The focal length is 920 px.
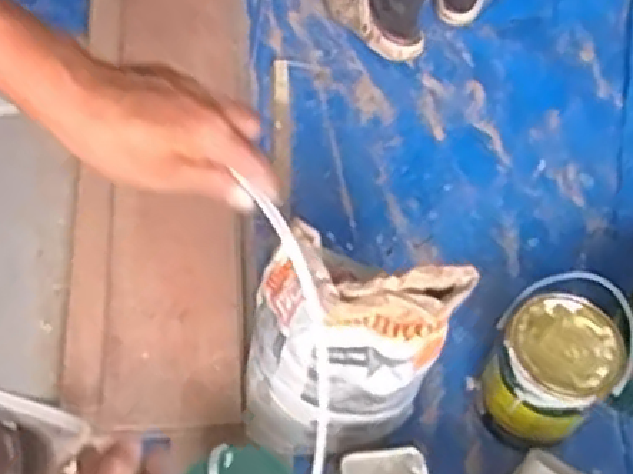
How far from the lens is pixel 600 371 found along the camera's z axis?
1337 mm

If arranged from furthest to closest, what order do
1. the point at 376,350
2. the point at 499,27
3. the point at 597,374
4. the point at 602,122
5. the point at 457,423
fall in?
1. the point at 499,27
2. the point at 602,122
3. the point at 457,423
4. the point at 597,374
5. the point at 376,350

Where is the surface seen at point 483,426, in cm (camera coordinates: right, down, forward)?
(27.7, 31.4, 154.4)

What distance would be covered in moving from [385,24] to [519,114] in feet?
1.13

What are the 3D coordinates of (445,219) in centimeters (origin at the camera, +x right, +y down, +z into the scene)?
(24.7, -3.5, 178.3)

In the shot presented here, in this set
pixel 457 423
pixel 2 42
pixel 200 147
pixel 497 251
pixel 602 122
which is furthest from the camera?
pixel 602 122

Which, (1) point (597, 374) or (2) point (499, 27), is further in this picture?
(2) point (499, 27)

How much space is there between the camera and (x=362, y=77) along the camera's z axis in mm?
2000

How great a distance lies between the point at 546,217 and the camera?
180.5 cm

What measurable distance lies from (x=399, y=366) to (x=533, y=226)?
26.18 inches

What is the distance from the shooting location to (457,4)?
2093 millimetres

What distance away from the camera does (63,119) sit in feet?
1.65

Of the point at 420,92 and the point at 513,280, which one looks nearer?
the point at 513,280

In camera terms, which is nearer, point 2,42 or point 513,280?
point 2,42

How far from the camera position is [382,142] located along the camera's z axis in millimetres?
1904

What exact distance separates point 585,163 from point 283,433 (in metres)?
0.91

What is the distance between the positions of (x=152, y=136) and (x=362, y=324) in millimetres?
720

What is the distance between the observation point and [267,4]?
2.15m

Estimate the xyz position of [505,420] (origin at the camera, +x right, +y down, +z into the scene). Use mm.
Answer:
(312, 305, 1544)

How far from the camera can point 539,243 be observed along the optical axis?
1741mm

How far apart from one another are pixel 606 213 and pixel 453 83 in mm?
438

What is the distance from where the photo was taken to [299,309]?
1.18 m

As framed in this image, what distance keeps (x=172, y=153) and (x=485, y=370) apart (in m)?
1.16
